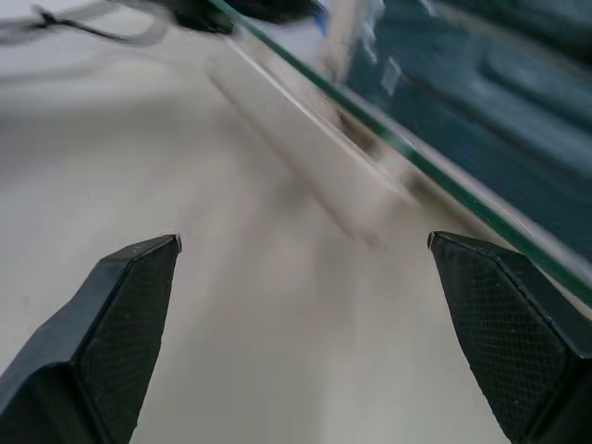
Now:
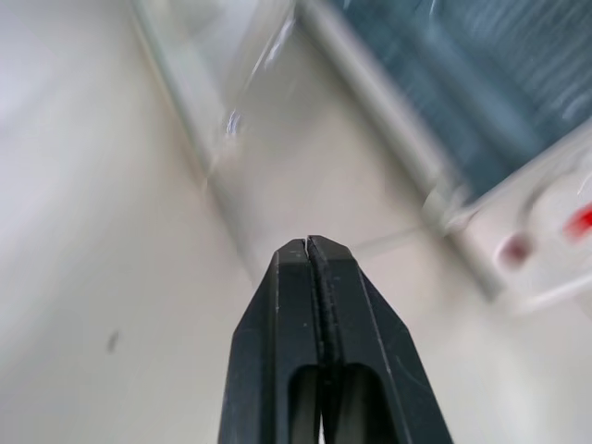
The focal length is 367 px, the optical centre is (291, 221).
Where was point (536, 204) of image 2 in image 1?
out of view
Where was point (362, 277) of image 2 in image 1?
on the gripper
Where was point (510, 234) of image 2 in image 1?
out of view
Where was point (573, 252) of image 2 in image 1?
out of view
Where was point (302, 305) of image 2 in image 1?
on the gripper
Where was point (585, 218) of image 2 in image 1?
out of view
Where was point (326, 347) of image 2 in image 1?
on the gripper
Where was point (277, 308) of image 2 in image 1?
on the gripper
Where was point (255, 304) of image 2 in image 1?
on the gripper
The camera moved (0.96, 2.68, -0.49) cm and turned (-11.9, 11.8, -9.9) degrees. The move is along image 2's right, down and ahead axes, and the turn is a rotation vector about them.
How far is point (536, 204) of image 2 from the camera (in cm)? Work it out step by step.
In image 1: out of view, so can't triangulate
Depth ≈ 19.5 cm
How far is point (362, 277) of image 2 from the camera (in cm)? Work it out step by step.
In image 1: it moves with the camera, so can't triangulate
Depth ≈ 7.4 cm
